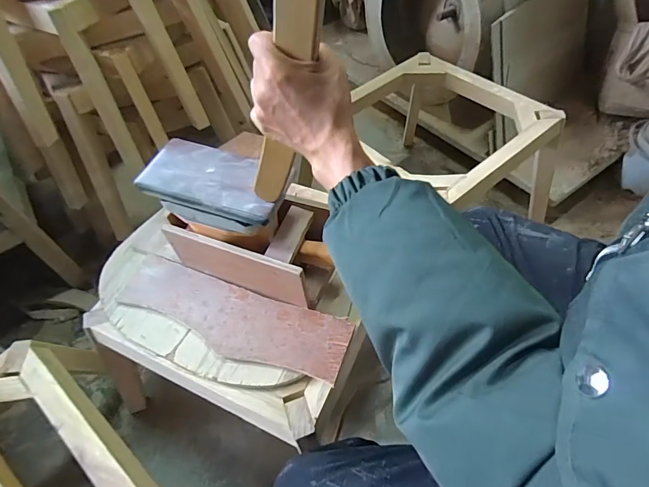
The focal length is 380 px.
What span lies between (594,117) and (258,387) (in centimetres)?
142.4

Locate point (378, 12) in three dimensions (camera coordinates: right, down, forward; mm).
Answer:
(201, -857, 1417)

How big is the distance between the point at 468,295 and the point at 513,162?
2.316 ft

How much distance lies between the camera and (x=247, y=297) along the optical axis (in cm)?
63.9

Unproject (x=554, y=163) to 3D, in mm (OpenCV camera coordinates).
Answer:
(719, -248, 1192)

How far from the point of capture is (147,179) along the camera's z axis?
1.827 ft

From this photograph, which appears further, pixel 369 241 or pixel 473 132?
pixel 473 132

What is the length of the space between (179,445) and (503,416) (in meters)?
0.918

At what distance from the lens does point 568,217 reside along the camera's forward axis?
48.14 inches

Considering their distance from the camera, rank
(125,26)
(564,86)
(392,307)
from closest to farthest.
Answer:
(392,307), (125,26), (564,86)

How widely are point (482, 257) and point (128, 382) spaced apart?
0.952 meters

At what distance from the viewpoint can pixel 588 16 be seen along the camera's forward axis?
1.341 m

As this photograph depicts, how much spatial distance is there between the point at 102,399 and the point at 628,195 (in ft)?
5.555

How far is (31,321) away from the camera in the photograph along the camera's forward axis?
114.3 cm

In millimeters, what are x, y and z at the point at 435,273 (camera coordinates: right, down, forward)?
(74, 20, 256)

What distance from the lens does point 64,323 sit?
1.140 meters

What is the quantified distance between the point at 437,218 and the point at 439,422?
136 mm

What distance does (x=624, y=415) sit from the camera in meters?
0.153

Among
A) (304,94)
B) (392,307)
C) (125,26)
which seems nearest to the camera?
(392,307)

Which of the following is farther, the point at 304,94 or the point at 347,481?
the point at 347,481

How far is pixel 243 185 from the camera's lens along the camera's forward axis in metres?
0.546

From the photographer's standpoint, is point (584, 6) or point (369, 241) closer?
point (369, 241)

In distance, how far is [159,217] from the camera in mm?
799
